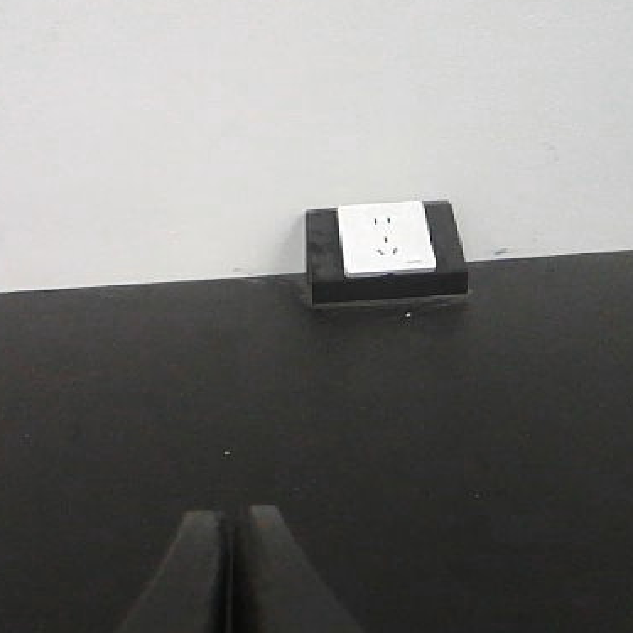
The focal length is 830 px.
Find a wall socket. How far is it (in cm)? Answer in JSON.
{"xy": [385, 237], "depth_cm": 80.1}
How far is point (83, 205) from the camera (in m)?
0.84
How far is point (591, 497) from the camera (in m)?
0.49
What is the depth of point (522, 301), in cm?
76.1
